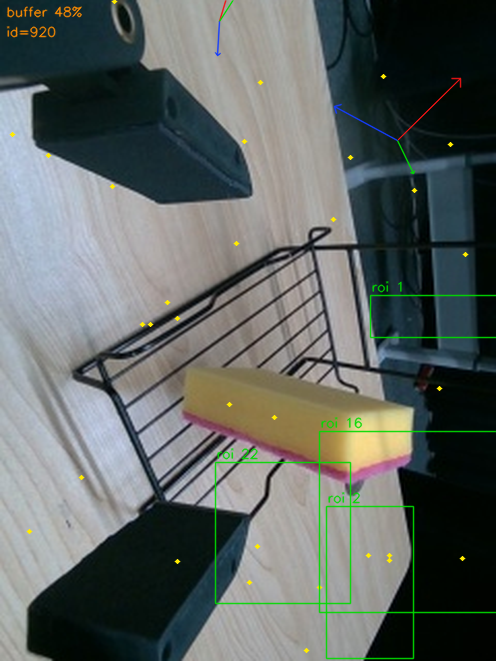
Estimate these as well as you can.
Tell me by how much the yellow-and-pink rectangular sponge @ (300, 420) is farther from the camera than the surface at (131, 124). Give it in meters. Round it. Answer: Roughly 0.14 m farther from the camera.
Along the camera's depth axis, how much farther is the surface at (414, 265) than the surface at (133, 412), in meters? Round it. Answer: The surface at (414, 265) is 1.72 m farther back.
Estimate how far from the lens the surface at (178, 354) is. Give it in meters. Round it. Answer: About 0.30 m.
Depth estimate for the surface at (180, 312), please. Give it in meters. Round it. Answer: Approximately 0.29 m.
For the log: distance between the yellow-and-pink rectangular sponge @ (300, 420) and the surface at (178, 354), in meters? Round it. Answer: roughly 0.12 m
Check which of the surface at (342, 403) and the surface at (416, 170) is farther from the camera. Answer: The surface at (416, 170) is further away.
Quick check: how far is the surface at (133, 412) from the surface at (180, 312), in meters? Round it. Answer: Looks like 0.07 m.
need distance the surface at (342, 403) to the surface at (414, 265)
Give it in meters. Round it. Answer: Estimated: 1.94 m.
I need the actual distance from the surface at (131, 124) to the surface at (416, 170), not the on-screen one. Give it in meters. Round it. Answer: approx 1.54 m
